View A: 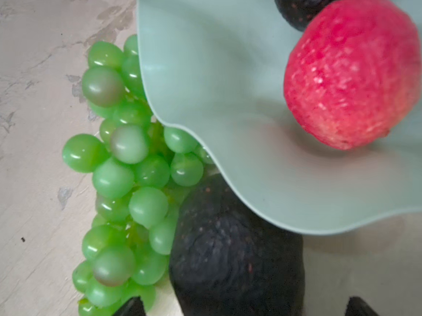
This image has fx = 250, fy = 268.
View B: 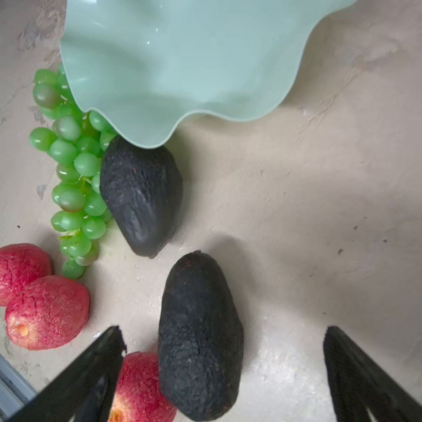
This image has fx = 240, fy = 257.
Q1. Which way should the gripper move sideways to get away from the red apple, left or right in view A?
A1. left

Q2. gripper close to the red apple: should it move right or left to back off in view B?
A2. right

